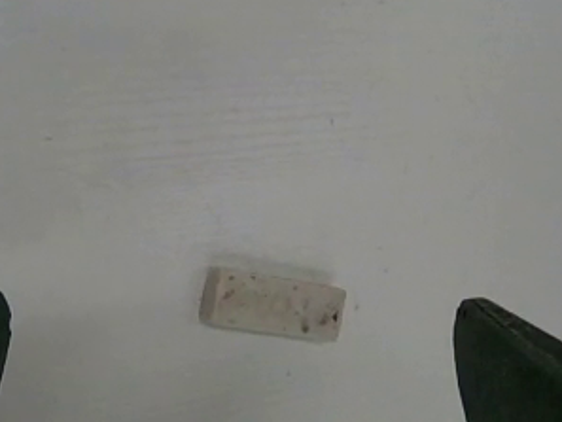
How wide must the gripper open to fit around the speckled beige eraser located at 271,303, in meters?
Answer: 0.020 m
